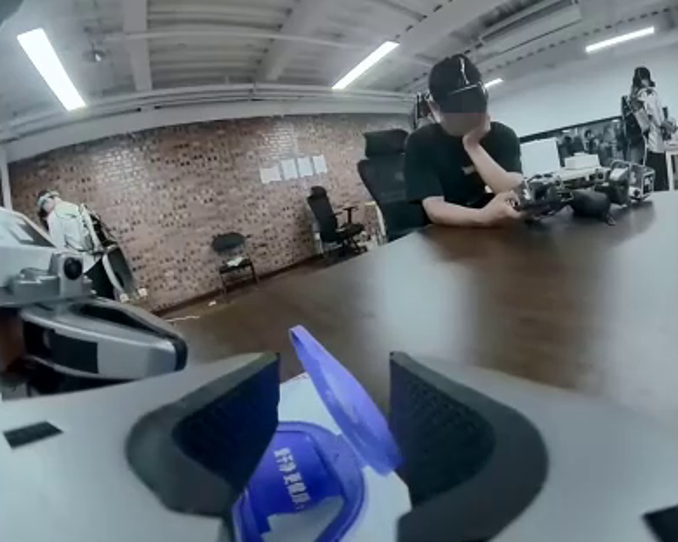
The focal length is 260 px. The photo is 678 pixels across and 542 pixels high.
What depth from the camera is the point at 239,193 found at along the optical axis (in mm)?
3407

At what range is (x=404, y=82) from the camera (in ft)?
13.361

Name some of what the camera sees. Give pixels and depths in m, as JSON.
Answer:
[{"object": "person", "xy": [466, 165], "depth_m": 0.843}]

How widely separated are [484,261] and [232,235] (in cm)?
340.2

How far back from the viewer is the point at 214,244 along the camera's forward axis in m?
3.255

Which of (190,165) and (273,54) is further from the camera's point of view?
(190,165)

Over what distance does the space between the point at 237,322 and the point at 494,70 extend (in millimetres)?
6313

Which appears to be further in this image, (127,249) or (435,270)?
(127,249)

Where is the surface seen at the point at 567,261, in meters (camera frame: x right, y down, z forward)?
(0.355, -0.002, 0.339)

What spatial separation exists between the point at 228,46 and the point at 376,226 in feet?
12.244

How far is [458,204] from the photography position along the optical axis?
0.880 m

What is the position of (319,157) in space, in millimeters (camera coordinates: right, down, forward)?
(-324, -1871, 4027)

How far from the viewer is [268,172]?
3.601 meters

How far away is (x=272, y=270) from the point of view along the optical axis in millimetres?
3838

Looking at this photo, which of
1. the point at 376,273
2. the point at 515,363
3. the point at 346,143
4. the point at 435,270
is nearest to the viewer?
the point at 515,363

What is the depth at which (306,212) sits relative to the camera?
4031mm

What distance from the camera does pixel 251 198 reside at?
351.7cm

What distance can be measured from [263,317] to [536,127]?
5970mm
